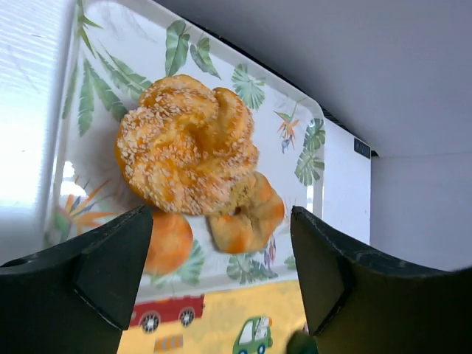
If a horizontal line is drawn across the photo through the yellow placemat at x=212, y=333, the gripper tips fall above it.
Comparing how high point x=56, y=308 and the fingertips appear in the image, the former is lower.
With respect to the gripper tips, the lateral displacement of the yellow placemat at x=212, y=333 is 2 cm left.
